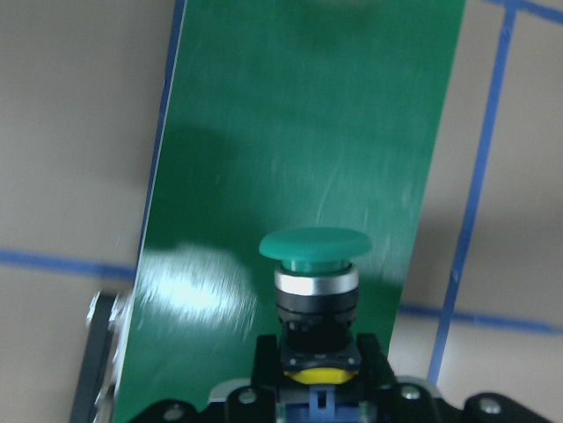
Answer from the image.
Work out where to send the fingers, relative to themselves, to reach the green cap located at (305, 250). Should be 0.2 inches to the left, 1.8 inches up and 0.7 inches back.
